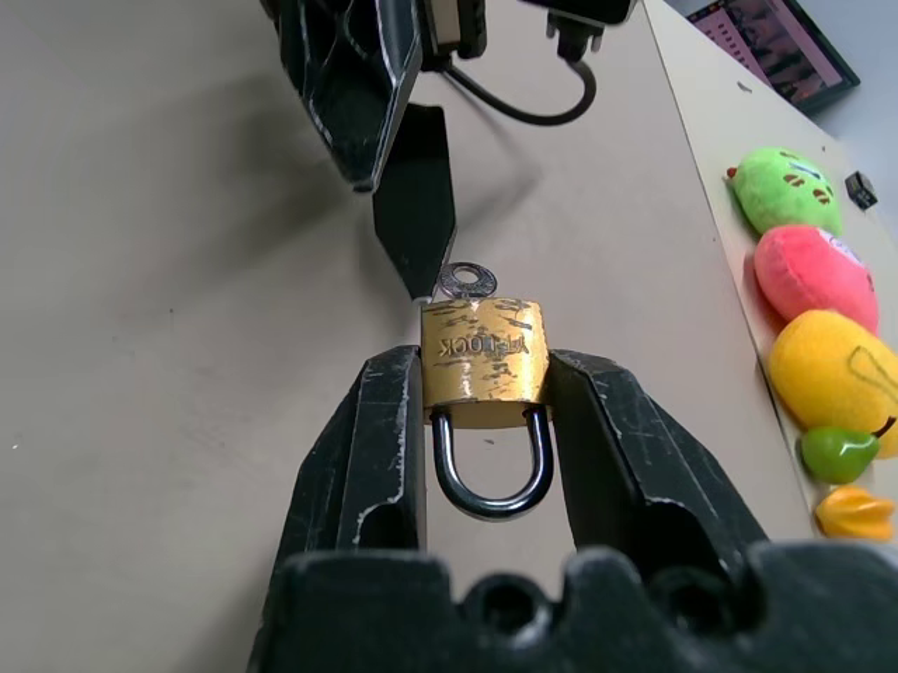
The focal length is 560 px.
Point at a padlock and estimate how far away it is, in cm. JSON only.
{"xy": [484, 349], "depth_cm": 9.7}
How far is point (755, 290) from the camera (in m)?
0.361
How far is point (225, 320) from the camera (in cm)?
16.4
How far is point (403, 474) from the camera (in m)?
0.064
